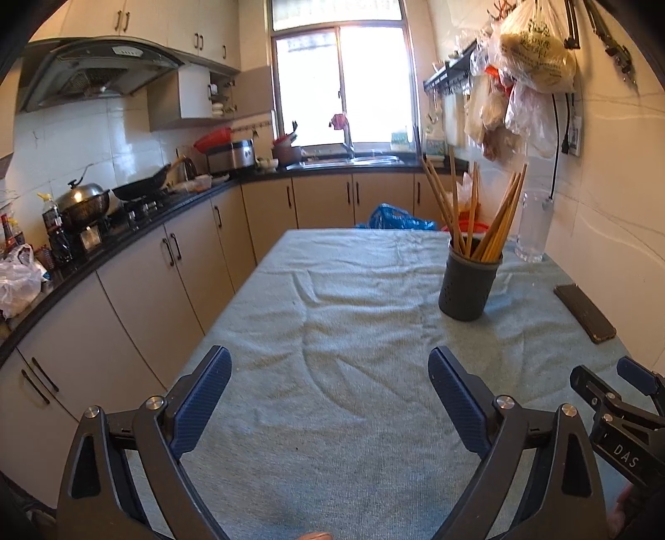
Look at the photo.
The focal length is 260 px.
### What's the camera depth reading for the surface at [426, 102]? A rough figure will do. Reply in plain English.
Roughly 152 cm from the viewpoint.

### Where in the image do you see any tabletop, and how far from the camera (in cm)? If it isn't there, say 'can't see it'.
[333, 416], 23 cm

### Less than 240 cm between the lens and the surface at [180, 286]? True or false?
True.

